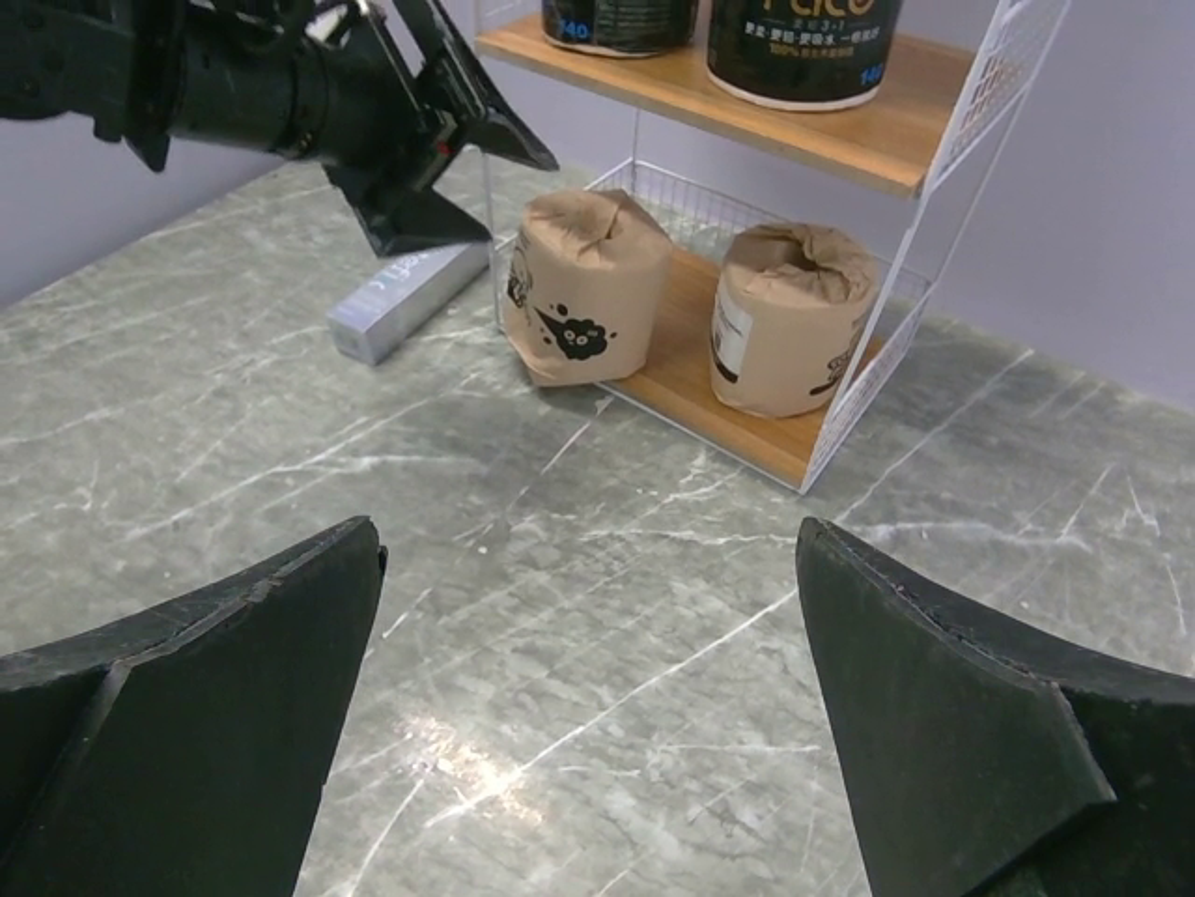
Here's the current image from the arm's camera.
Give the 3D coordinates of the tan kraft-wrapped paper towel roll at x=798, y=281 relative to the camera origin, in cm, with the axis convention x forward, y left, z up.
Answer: (49.5, -12.6, 11.0)
